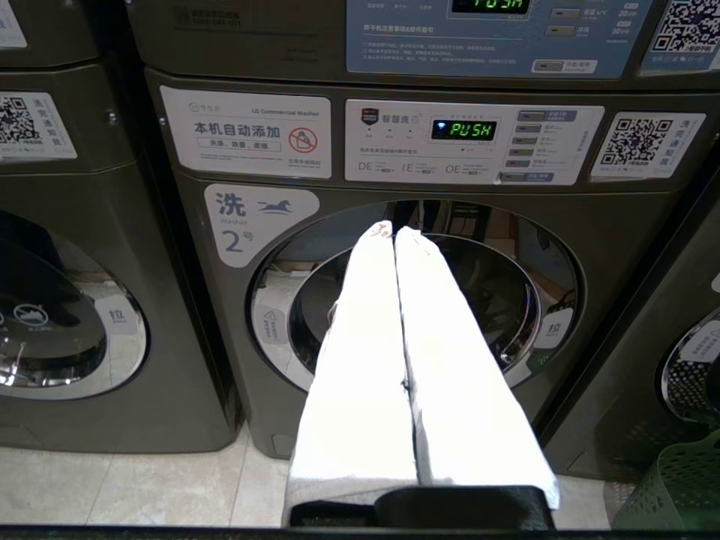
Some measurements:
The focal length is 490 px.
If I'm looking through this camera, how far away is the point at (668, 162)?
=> Around 597 millimeters
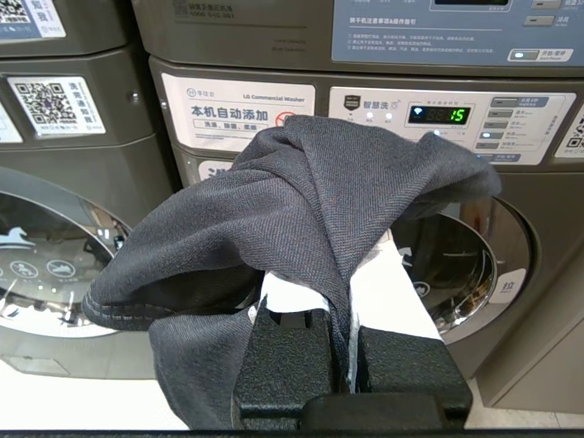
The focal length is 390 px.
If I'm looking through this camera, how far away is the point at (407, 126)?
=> Around 485 millimeters
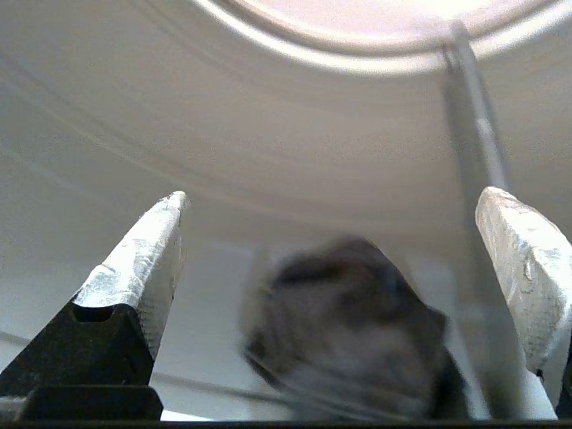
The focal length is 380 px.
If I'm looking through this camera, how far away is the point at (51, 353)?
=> Around 67 millimeters
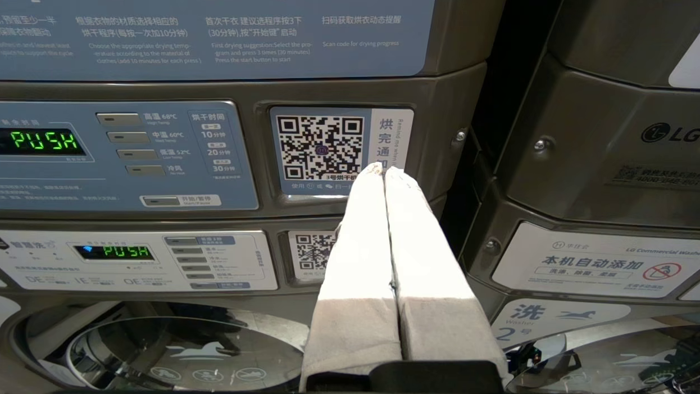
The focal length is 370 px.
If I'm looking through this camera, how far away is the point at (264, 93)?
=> Around 234 millimeters
